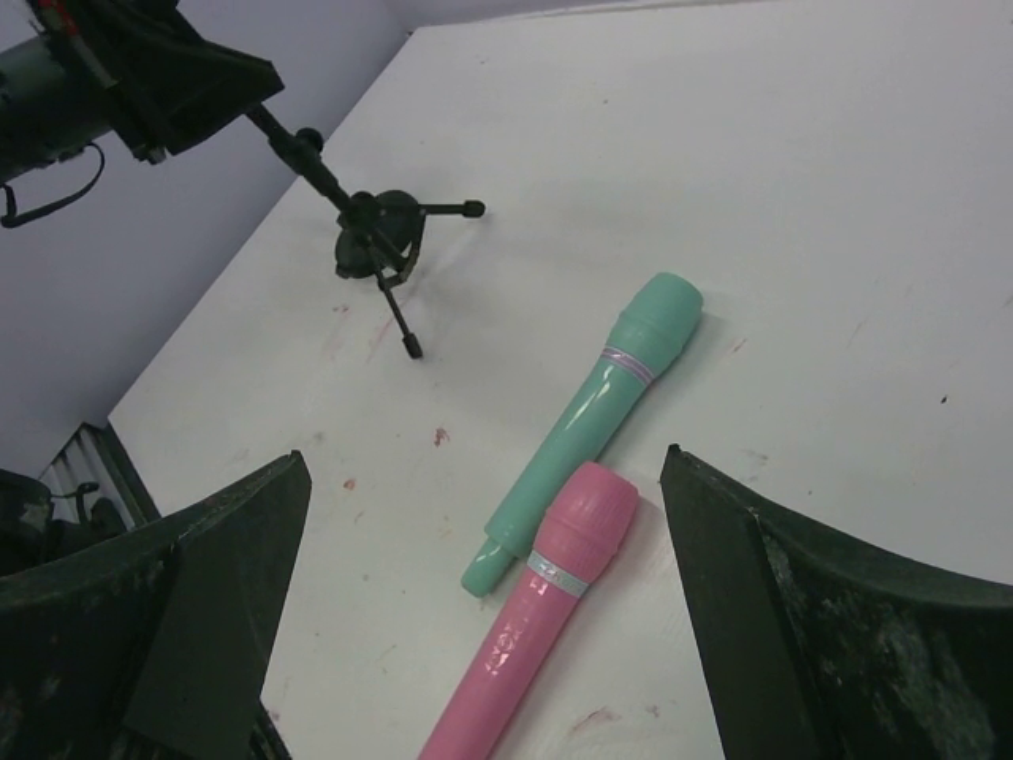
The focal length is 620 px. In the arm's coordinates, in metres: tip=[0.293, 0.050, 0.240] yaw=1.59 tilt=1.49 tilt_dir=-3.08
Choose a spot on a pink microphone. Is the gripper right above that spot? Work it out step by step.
Pink microphone: at (586, 523)
Spot straight below the gripper: (721, 645)
Gap right in the picture ≈ -0.051 m
Gap up in the picture ≈ 0.062 m
Picture right, in the arm's axes = (cos(yaw), sin(yaw)) = (cos(1.59), sin(1.59)) = (-0.019, 1.000)
Picture up, in the arm's axes = (-sin(yaw), cos(yaw)) = (-1.000, -0.019)
Move = gap right × picture right + gap up × picture up = -0.051 × (-0.019, 1.000) + 0.062 × (-1.000, -0.019) = (-0.061, -0.052) m
Target = tip + move = (0.293, 0.050) + (-0.061, -0.052) = (0.232, -0.002) m
Length of the move = √((-0.061)² + (-0.052)²) = 0.080 m
Lined up (within 0.02 m)? 0.080 ≥ 0.02, so no
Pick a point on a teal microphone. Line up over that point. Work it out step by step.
Teal microphone: at (652, 331)
Spot straight below the gripper: (721, 645)
Gap right in the picture ≈ 0.003 m
Gap up in the picture ≈ 0.173 m
Picture right, in the arm's axes = (cos(yaw), sin(yaw)) = (cos(1.59), sin(1.59)) = (-0.019, 1.000)
Picture up, in the arm's axes = (-sin(yaw), cos(yaw)) = (-1.000, -0.019)
Move = gap right × picture right + gap up × picture up = 0.003 × (-0.019, 1.000) + 0.173 × (-1.000, -0.019) = (-0.173, 0.000) m
Target = tip + move = (0.293, 0.050) + (-0.173, 0.000) = (0.120, 0.050) m
Length of the move = √((-0.173)² + 0.000²) = 0.173 m
Lined up before moving (within 0.02 m)? 0.173 ≥ 0.02, so no
